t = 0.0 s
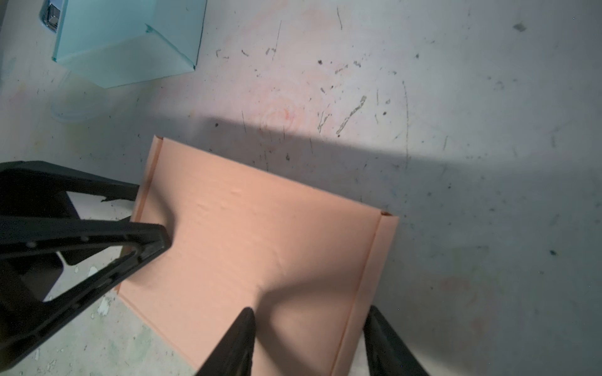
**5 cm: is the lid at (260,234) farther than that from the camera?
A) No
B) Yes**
B

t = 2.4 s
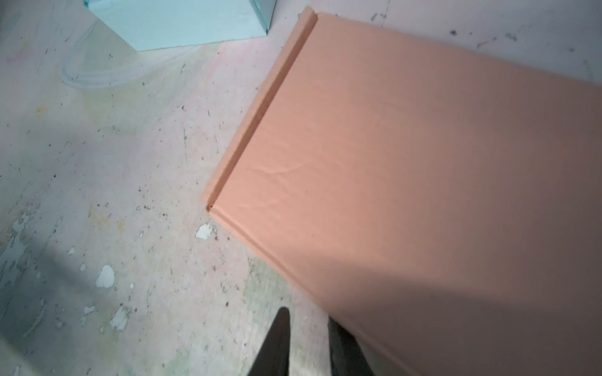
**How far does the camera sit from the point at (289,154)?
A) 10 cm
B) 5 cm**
A

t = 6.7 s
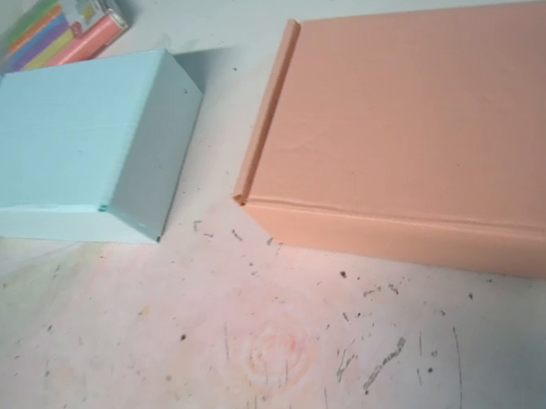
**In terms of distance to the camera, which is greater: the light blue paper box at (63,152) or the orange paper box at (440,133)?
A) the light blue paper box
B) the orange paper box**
A

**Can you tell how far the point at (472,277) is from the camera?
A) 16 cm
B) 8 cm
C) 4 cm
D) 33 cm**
A

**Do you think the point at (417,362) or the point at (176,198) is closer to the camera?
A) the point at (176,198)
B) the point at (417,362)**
B

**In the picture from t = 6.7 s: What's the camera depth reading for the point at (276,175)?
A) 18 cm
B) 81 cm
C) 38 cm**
A

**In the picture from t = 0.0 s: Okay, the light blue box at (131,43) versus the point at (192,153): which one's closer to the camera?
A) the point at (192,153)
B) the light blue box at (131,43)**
A

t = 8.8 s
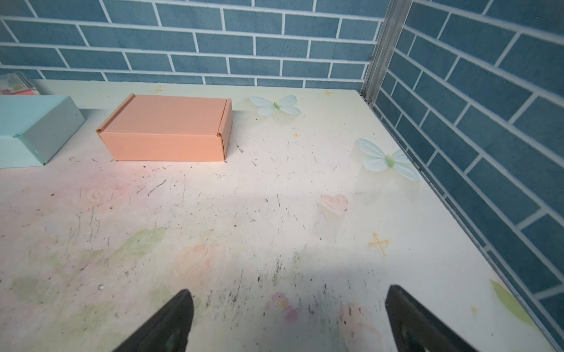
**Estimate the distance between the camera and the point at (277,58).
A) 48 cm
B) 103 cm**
A

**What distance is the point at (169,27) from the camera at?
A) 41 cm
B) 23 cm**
A

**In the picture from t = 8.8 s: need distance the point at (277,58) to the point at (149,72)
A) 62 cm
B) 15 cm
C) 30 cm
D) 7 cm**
C

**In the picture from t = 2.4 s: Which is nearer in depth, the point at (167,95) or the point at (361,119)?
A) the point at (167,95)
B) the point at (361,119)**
B

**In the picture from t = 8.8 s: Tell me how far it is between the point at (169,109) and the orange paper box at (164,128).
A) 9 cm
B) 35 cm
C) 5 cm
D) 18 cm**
C

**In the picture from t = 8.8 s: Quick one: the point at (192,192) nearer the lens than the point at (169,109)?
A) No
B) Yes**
B

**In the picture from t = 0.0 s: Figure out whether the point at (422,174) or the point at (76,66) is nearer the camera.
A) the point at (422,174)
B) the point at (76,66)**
A

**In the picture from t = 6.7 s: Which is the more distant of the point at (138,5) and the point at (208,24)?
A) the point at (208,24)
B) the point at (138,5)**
B

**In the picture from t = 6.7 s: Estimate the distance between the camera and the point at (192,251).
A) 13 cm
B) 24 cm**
B

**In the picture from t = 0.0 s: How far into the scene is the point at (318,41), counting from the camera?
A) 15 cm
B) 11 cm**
A

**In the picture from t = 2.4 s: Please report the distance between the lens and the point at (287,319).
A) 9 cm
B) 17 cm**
A

